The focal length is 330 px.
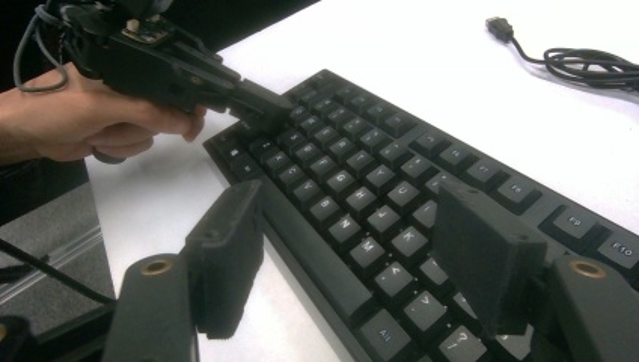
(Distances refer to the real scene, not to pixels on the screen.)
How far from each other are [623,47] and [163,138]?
39.1 centimetres

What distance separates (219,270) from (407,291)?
0.343ft

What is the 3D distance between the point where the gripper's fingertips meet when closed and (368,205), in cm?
7.2

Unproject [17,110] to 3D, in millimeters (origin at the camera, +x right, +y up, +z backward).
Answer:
(-187, 44, -201)

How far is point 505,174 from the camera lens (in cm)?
17.7

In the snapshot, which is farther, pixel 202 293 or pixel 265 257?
pixel 265 257

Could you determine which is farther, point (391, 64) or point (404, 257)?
point (391, 64)

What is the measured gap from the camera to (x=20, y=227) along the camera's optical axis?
1259 millimetres

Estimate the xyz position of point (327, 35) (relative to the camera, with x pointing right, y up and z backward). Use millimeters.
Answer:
(11, 169, -376)

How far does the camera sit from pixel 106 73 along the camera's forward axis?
7.62 inches

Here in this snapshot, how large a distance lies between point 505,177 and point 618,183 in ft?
0.206

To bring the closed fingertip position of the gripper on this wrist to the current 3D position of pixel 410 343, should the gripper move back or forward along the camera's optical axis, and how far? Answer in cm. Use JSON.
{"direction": "forward", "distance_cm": 1.9}

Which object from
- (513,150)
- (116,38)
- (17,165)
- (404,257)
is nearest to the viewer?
(404,257)

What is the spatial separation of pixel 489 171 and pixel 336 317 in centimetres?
11.1

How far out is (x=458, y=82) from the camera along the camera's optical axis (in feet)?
0.875

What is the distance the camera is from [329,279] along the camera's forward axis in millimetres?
159

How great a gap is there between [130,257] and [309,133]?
5.90 inches

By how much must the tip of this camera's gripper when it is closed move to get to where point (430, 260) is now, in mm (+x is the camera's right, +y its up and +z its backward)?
(43, -28, -41)

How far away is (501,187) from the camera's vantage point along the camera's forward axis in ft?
0.554

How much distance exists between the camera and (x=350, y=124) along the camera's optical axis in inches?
9.08

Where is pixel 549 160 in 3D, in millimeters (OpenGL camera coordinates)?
(140, 13, -197)

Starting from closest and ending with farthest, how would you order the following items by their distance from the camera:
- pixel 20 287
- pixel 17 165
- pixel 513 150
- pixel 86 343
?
pixel 86 343, pixel 513 150, pixel 17 165, pixel 20 287

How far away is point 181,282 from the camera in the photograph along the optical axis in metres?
0.060

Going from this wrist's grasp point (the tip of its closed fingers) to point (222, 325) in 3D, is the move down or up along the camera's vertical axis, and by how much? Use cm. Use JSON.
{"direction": "down", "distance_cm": 2.3}

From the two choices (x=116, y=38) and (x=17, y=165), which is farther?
(x=17, y=165)

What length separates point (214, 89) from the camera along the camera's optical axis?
21.0cm

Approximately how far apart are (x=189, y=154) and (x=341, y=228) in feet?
0.562
